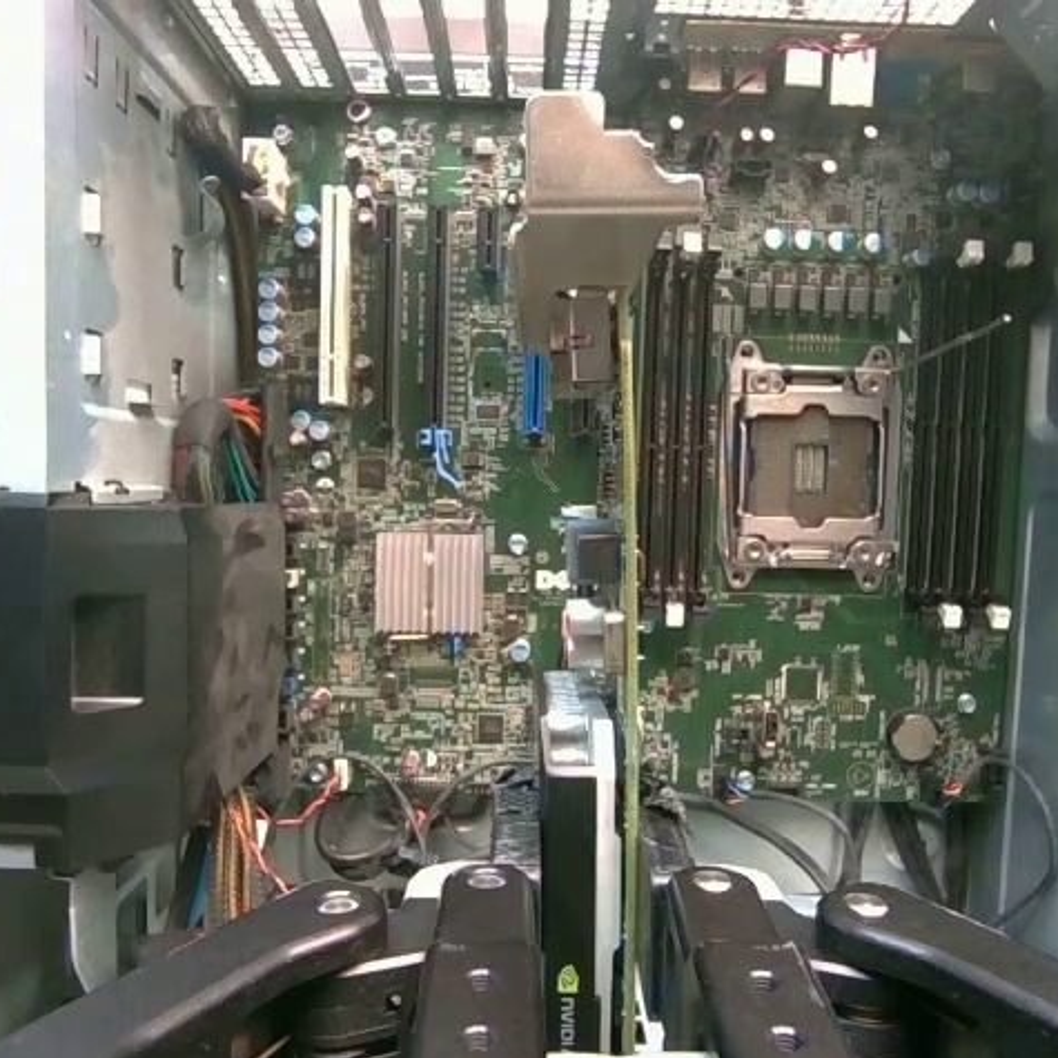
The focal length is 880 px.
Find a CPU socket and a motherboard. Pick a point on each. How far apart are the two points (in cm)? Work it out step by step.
CPU socket: pixel (807, 479), depth ≈ 36.5 cm
Motherboard: pixel (827, 332), depth ≈ 36.3 cm
Offset in the image plane ≈ 6.2 cm
Depth offset = 36.5 − 36.3 = 0.2 cm
Total distance = √(offset in the image plane² + depth offset²) = √(6.2² + 0.2²) = 6.2 cm
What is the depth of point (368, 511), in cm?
36.5
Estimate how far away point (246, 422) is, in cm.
33.0
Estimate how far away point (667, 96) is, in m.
0.349
